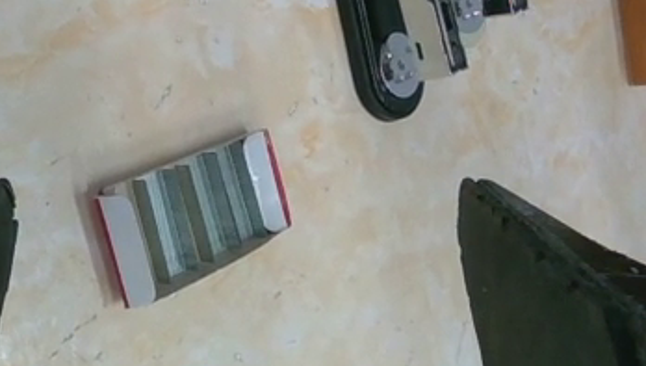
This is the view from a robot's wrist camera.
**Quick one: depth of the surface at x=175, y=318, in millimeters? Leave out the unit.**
276

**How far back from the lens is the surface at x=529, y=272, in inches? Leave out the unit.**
4.7

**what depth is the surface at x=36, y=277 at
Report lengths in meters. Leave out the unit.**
0.239

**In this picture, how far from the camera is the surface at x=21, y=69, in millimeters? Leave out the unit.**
234

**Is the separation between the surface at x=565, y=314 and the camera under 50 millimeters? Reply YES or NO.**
NO

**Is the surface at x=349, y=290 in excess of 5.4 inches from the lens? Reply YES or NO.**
YES

